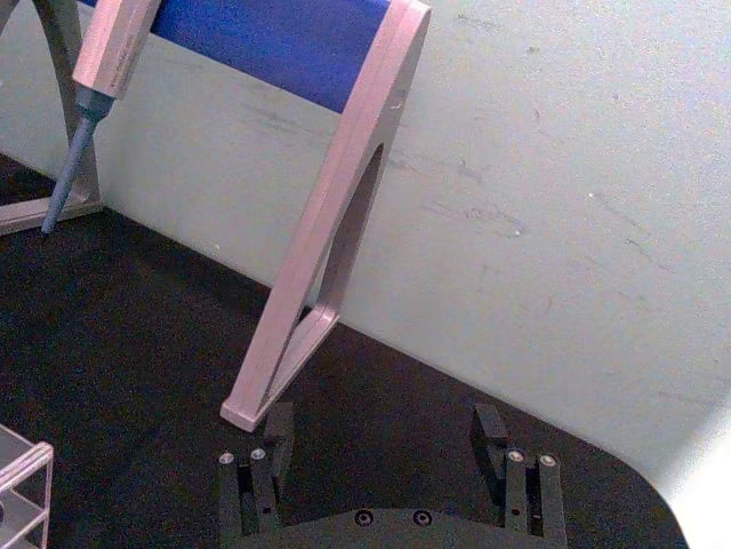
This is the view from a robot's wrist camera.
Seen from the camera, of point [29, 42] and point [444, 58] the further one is point [29, 42].
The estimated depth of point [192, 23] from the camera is 0.273 meters.
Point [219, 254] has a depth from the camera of 0.475 meters.
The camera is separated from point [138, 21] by 0.262 meters.
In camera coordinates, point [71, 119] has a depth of 0.407 meters.
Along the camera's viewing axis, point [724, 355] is 0.368 meters out.
